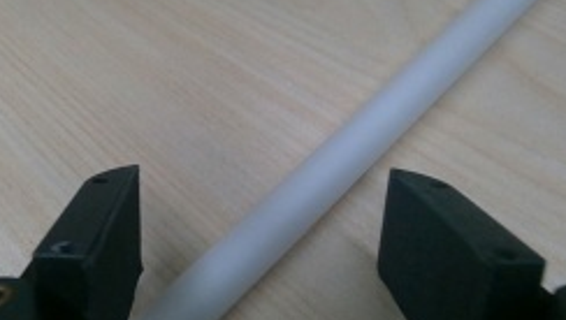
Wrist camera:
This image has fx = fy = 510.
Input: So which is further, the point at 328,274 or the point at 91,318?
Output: point at 328,274
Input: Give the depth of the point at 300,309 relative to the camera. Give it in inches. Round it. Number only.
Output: 4
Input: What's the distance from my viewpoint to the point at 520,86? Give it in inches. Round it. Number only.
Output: 6
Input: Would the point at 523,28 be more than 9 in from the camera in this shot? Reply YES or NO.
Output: NO
